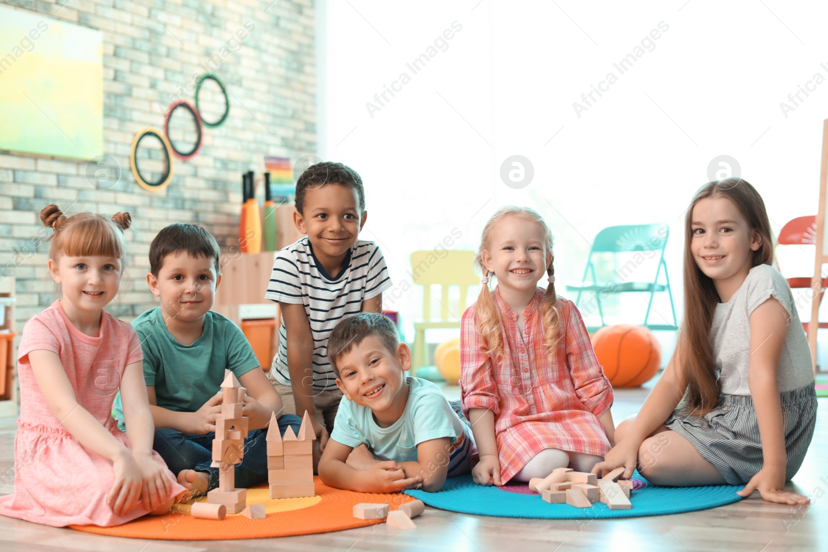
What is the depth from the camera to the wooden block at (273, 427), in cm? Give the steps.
Edges: (273, 412), (272, 442)
True span across the view: about 6.5 cm
Apparent span = sqrt((273 - 272)^2 + (442 - 412)^2) = 30 px
Focal length: about 750 px
Distance from the camera = focal length * true span / apparent span = 750 * 6.5 / 30 = 162.5 cm
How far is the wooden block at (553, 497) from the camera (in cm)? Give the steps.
Edges: (541, 496), (566, 496)
True span across the view: about 5.2 cm
Apparent span = 566 - 541 = 25 px
Distance from the camera = focal length * true span / apparent span = 750 * 5.2 / 25 = 156.0 cm
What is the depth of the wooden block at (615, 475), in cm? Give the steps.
Edges: (603, 479), (624, 467)
True span across the view: about 5.5 cm
Apparent span = sqrt((624 - 603)^2 + (479 - 467)^2) = 24 px
Distance from the camera = focal length * true span / apparent span = 750 * 5.5 / 24 = 171.9 cm
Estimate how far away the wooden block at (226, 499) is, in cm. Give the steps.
Edges: (207, 500), (246, 501)
True span across the view: about 7.9 cm
Apparent span = sqrt((246 - 207)^2 + (501 - 500)^2) = 39 px
Distance from the camera = focal length * true span / apparent span = 750 * 7.9 / 39 = 151.9 cm
